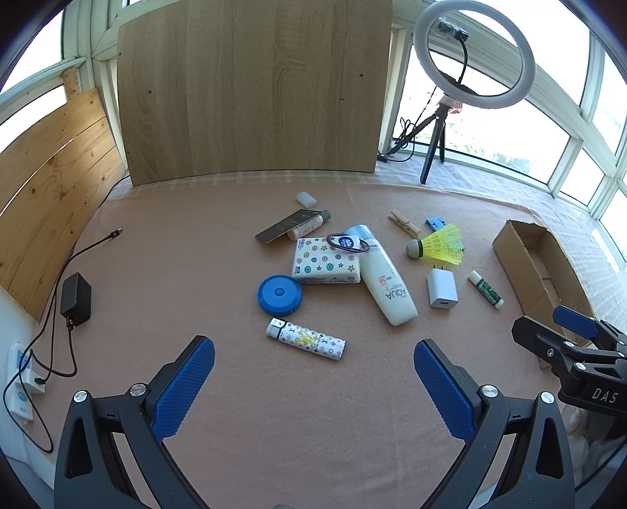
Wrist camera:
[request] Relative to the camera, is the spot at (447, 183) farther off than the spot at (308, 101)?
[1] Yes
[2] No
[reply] [1]
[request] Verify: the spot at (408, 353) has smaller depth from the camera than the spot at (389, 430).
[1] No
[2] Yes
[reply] [1]
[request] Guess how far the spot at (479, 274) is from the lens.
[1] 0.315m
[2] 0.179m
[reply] [1]
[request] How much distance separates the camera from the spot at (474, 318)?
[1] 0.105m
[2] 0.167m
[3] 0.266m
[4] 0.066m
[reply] [3]
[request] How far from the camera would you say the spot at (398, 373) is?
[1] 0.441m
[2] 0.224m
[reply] [2]
